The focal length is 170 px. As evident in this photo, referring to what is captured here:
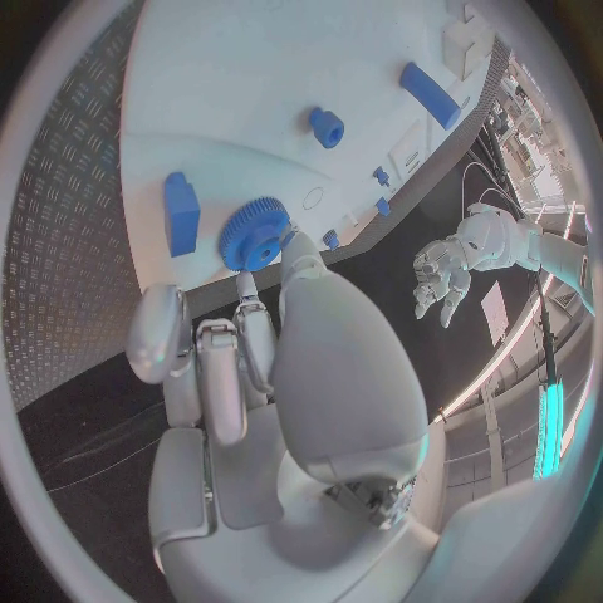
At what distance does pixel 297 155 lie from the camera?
0.083 meters

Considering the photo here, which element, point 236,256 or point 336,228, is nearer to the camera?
point 236,256

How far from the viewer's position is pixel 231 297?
0.218 metres

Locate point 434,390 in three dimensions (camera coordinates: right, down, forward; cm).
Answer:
(89.0, 46.2, 81.9)

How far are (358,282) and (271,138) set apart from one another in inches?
39.81

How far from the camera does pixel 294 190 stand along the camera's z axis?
125 millimetres

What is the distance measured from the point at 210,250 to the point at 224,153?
66 mm

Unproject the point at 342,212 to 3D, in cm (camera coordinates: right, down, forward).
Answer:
(6.4, -9.7, 21.6)

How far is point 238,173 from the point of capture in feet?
0.269

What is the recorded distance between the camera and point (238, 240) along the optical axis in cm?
11.1

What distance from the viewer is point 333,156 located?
4.07 inches

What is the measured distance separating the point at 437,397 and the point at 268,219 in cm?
131.5

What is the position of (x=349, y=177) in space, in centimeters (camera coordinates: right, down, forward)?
(5.6, -10.3, 15.3)

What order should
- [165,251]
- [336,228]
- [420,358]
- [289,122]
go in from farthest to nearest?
1. [420,358]
2. [336,228]
3. [165,251]
4. [289,122]

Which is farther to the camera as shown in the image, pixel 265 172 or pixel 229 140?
pixel 265 172

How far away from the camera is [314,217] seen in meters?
0.182

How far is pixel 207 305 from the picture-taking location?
194 millimetres

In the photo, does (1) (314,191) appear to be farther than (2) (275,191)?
Yes

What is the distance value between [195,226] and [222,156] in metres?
0.034

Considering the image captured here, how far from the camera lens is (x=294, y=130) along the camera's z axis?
69 millimetres

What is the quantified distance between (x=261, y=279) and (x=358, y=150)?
0.174 meters

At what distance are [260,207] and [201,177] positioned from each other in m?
0.045

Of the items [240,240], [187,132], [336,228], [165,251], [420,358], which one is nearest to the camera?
[187,132]
